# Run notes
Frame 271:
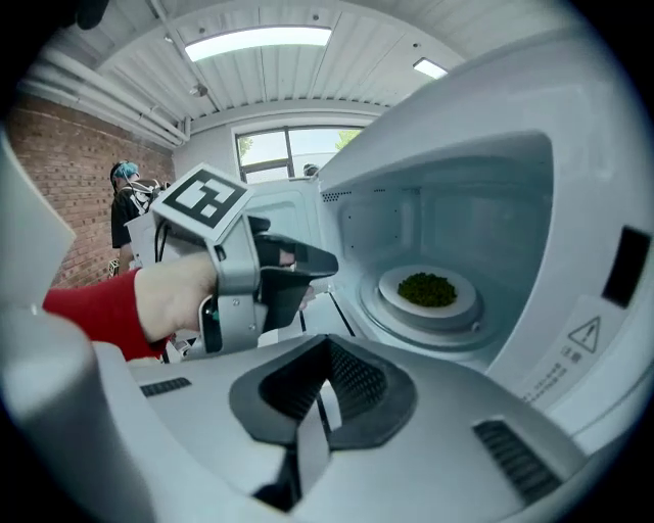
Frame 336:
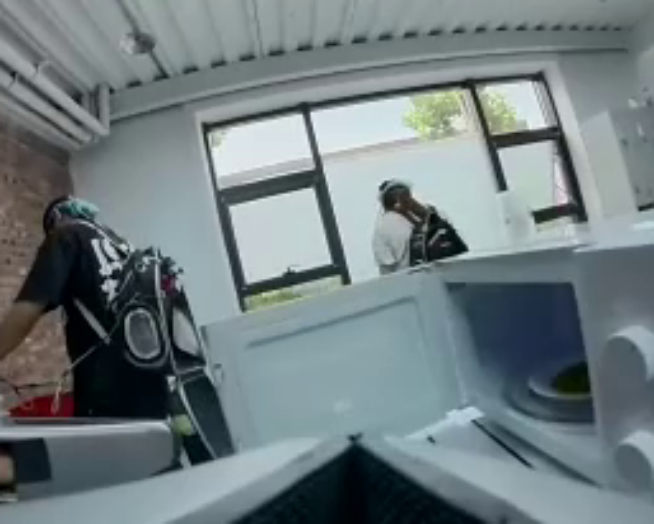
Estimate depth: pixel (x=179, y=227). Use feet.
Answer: 8.2
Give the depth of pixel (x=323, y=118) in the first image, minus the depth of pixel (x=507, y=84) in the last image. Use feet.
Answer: -3.3
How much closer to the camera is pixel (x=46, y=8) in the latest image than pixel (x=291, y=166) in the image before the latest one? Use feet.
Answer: 2.1
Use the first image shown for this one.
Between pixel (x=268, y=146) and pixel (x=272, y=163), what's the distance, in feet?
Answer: 0.9
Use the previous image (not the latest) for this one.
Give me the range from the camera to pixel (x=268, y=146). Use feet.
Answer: 6.3
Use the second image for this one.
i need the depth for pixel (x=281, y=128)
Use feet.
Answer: 9.0
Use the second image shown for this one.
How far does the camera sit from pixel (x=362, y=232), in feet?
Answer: 9.0
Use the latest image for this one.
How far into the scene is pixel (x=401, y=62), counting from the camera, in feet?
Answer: 8.1
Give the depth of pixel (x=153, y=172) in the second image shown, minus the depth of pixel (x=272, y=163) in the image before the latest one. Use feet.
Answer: 1.6
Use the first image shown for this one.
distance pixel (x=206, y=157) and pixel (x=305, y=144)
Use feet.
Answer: 4.8
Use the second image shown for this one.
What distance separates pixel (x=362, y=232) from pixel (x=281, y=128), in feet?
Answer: 3.2
